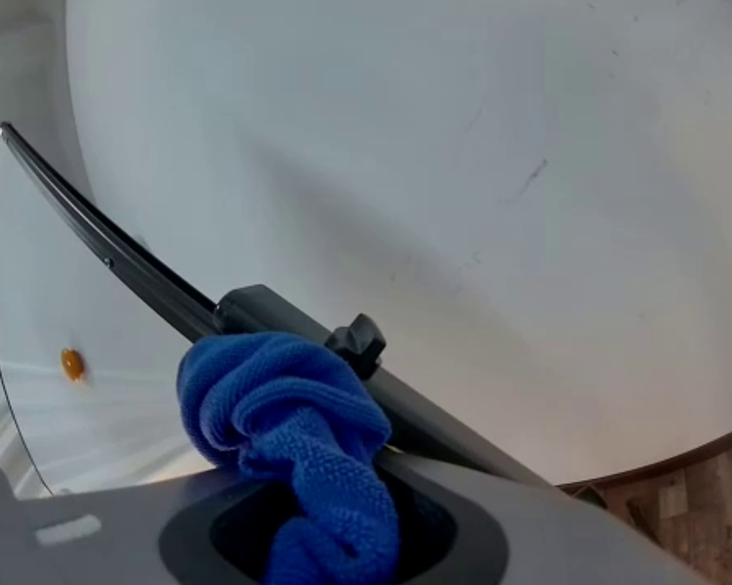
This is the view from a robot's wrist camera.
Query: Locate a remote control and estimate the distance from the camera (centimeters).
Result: Not visible
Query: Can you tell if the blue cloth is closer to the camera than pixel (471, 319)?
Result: Yes
